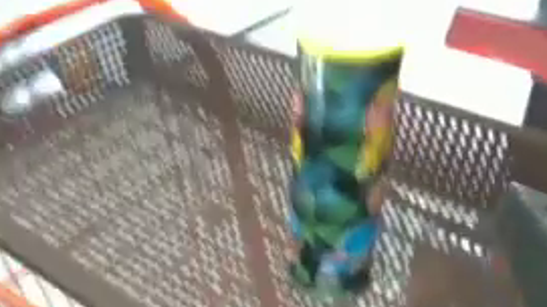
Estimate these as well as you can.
To grasp the chips can near column 338, row 162, what opening width is needed?
Options: 136 mm | 211 mm | 88 mm | 56 mm
Answer: 56 mm
